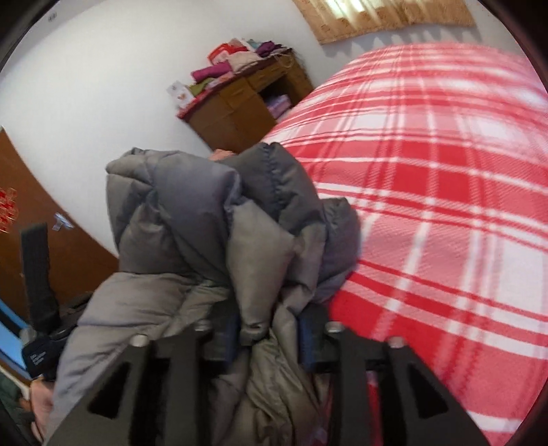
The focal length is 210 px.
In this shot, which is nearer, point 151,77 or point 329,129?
point 329,129

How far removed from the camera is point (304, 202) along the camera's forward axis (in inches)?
3.98

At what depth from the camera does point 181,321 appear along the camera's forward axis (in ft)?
0.348

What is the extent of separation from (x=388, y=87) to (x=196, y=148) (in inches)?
64.13

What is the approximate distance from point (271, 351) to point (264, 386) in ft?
0.058

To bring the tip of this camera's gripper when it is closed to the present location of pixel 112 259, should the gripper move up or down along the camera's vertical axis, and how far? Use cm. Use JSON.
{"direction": "down", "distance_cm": 13.9}

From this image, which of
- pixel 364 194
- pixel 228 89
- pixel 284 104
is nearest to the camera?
pixel 364 194

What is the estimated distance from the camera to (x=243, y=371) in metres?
0.080

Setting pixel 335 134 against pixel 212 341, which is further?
pixel 335 134

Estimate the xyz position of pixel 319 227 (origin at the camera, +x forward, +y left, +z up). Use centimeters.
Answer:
(10.4, -2.6, 0.3)

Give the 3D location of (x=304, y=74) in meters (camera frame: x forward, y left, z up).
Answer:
(1.542, -0.350, 1.500)

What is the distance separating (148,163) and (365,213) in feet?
0.479

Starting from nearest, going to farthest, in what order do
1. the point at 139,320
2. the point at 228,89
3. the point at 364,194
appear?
1. the point at 139,320
2. the point at 364,194
3. the point at 228,89

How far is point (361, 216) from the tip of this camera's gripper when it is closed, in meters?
0.081

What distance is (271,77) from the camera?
133.7 cm

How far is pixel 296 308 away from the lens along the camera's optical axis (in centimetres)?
9.4

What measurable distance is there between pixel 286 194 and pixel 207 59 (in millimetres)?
2150

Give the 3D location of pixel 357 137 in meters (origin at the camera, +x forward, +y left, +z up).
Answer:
(0.205, -0.102, 0.109)

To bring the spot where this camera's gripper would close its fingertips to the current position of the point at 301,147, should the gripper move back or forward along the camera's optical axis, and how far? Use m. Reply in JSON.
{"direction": "forward", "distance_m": 0.126}

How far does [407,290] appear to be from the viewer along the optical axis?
0.291 ft

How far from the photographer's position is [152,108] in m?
1.260

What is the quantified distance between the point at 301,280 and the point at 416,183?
0.381 ft

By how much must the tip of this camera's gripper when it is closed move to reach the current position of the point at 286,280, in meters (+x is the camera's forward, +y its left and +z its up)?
(-0.030, -0.008, 0.014)

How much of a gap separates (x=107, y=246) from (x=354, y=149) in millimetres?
1692

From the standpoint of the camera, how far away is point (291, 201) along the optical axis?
0.332 feet

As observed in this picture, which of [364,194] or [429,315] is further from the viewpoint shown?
[364,194]

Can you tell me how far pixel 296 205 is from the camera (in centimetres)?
10.1
